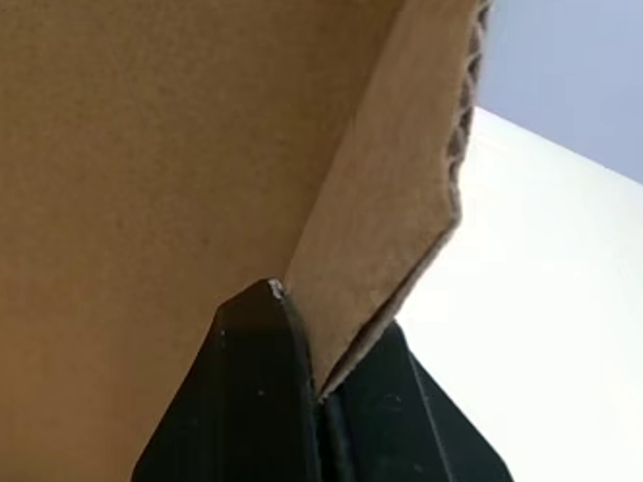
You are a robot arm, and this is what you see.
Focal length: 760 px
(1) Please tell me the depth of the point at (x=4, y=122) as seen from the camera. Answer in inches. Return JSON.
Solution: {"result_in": 4.4}
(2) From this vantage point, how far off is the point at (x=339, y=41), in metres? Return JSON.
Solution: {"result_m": 0.092}
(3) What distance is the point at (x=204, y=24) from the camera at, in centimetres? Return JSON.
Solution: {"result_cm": 9.4}
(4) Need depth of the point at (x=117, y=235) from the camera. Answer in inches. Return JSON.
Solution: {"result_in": 4.8}
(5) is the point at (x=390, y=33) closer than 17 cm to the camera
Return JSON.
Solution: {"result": true}
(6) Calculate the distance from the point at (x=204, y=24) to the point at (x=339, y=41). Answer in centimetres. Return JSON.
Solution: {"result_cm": 1.7}
